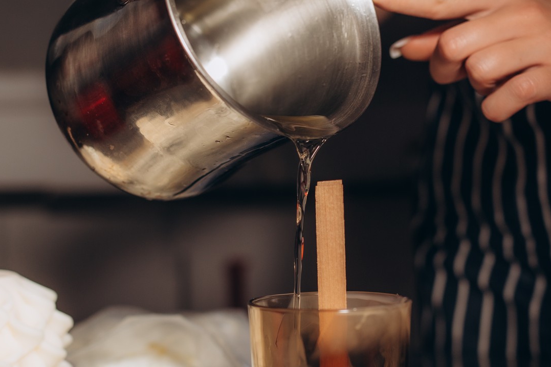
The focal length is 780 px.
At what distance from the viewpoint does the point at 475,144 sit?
119cm

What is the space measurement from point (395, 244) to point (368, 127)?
31 cm

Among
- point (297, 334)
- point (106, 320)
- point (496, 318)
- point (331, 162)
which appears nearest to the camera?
point (297, 334)

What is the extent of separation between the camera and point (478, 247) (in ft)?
3.94

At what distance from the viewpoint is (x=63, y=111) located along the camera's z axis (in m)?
0.66

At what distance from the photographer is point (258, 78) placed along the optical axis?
77 centimetres

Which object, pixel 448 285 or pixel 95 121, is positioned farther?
pixel 448 285

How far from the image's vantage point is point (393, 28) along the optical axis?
1.97 m

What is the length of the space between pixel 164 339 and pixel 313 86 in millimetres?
324

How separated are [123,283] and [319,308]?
1.60 m

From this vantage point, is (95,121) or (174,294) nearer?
(95,121)

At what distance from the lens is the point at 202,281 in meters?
2.06

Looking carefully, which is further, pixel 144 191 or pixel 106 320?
pixel 106 320

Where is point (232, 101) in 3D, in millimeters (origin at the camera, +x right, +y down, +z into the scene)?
(-31, -59, 562)

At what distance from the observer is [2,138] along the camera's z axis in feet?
6.77

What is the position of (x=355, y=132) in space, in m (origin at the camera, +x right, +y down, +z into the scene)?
(0.20, -0.13, 1.94)

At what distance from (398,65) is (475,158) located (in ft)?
2.63

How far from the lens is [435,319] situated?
4.02 ft

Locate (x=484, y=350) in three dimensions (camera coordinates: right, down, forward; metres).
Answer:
(0.31, 0.25, 1.17)

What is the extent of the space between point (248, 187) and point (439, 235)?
2.65 ft

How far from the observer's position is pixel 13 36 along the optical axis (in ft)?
6.80

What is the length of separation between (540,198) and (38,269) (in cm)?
138

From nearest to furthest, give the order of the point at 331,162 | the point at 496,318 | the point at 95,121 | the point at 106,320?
the point at 95,121 → the point at 106,320 → the point at 496,318 → the point at 331,162
